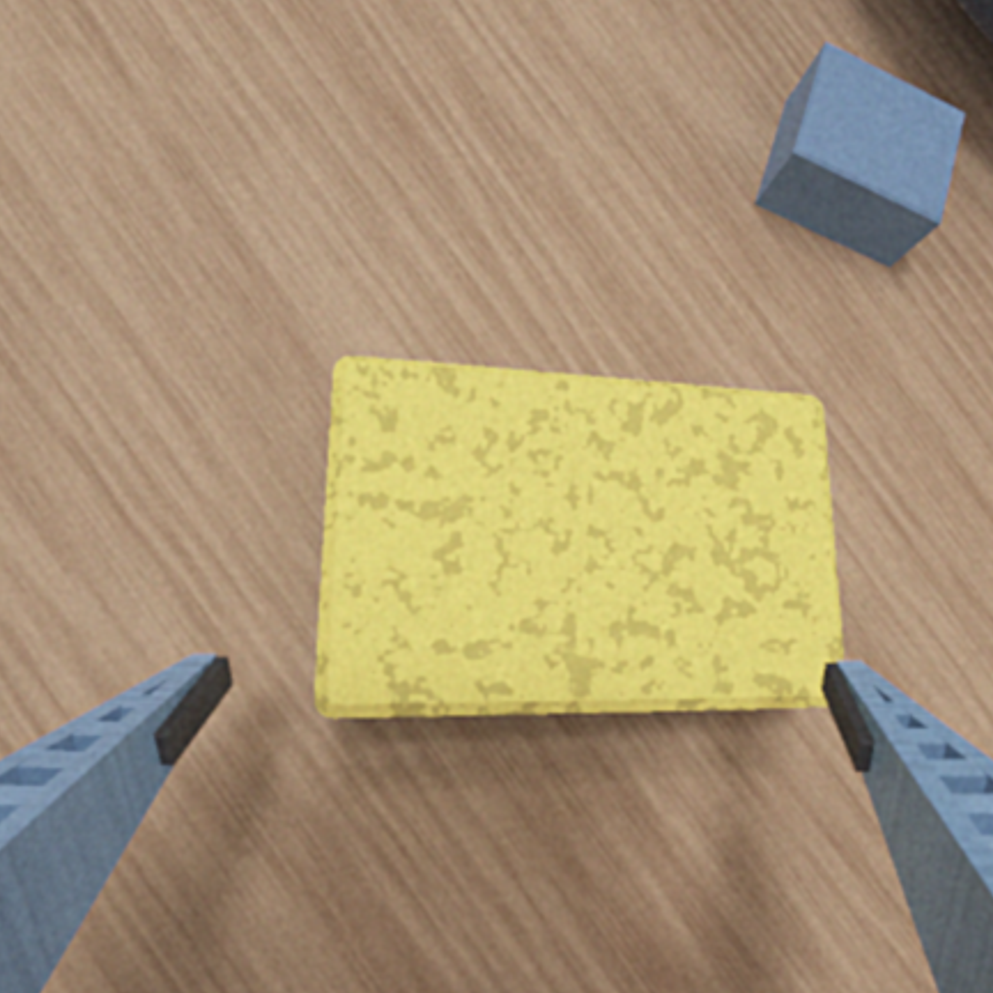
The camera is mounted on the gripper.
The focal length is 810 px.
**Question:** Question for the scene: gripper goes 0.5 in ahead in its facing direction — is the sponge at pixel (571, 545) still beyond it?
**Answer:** yes

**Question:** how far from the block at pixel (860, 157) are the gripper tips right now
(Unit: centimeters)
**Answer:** 15.1 cm

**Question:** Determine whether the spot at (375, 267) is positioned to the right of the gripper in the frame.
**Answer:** no

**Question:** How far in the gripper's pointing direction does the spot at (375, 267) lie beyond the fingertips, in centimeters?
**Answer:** 8.8 cm

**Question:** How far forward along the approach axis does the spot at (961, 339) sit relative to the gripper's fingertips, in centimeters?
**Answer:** 12.1 cm

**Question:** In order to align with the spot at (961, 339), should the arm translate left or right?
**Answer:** right

